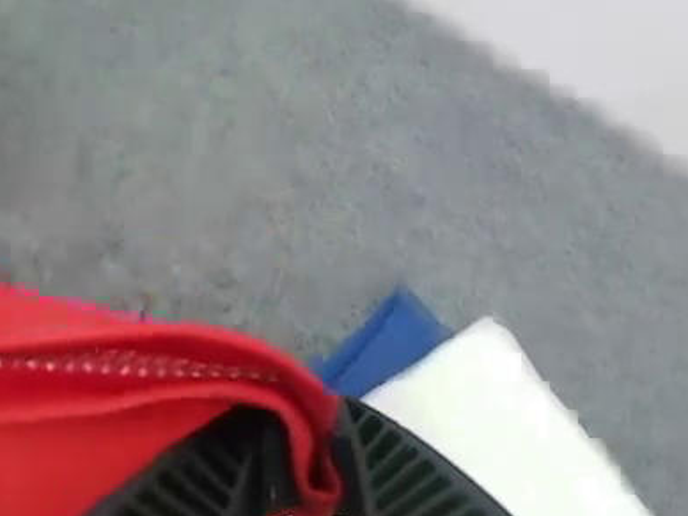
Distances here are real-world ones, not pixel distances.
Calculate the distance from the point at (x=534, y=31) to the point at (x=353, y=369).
Roughly 26.5 cm.

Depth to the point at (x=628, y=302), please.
Approximately 41.5 cm.

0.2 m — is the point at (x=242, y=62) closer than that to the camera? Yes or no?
No

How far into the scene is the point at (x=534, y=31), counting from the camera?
It's 47.6 cm away.

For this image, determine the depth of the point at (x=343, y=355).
Somewhere near 32.0 cm.

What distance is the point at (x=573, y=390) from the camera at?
Around 37.2 cm.

